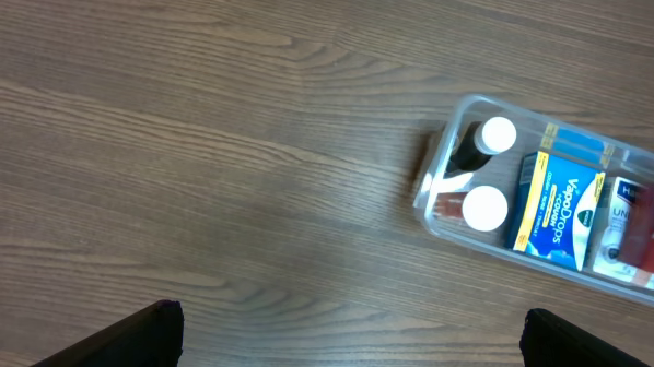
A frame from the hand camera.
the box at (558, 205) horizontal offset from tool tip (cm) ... 22.0 to the right
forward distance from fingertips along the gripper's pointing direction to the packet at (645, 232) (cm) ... 23.3
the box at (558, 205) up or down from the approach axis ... down
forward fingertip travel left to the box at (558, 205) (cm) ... 26.2
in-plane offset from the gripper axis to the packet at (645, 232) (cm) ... 29.8 to the right, 11.8 down
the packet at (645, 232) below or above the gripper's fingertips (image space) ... above
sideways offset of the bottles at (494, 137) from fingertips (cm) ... 12.0 to the right
